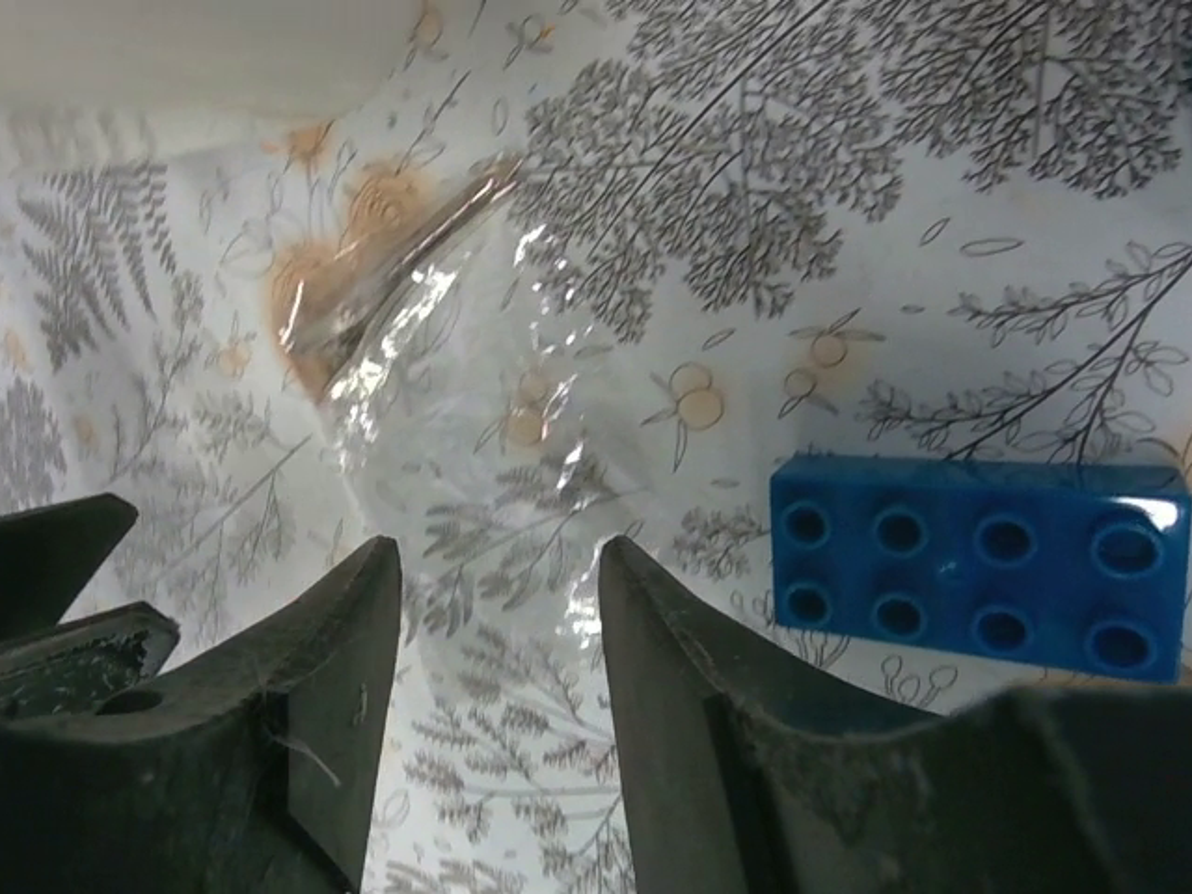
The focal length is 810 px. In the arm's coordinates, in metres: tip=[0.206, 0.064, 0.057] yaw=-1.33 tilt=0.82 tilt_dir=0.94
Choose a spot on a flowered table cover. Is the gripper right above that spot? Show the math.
Flowered table cover: pixel (865, 196)
Where the gripper would land: (634, 476)
Offset right in the picture ≈ 0.046 m
Offset up in the picture ≈ 0.064 m
Picture right, in the arm's axes = (cos(yaw), sin(yaw)) = (cos(-1.33), sin(-1.33)) = (0.238, -0.971)
Picture up, in the arm's axes = (-sin(yaw), cos(yaw)) = (0.971, 0.238)
Move = offset right × picture right + offset up × picture up = 0.046 × (0.238, -0.971) + 0.064 × (0.971, 0.238) = (0.073, -0.029) m
Target = tip + move = (0.206, 0.064) + (0.073, -0.029) = (0.279, 0.035) m
Distance to move = √(0.073² + (-0.029)²) = 0.079 m
Lined up (within 0.02 m)? 0.079 ≥ 0.02, so no
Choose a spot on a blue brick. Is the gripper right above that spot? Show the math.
Blue brick: pixel (997, 559)
Where the gripper would land: (634, 476)
Offset right in the picture ≈ 0.078 m
Offset up in the picture ≈ 0.006 m, ignoring height (the point only appears below the landing spot because of the viewpoint)
Picture right, in the arm's axes = (cos(yaw), sin(yaw)) = (cos(-1.33), sin(-1.33)) = (0.238, -0.971)
Picture up, in the arm's axes = (-sin(yaw), cos(yaw)) = (0.971, 0.238)
Move = offset right × picture right + offset up × picture up = 0.078 × (0.238, -0.971) + 0.006 × (0.971, 0.238) = (0.024, -0.074) m
Target = tip + move = (0.206, 0.064) + (0.024, -0.074) = (0.230, -0.010) m
Distance to move = √(0.024² + (-0.074)²) = 0.078 m
Lined up (within 0.02 m)? 0.078 ≥ 0.02, so no
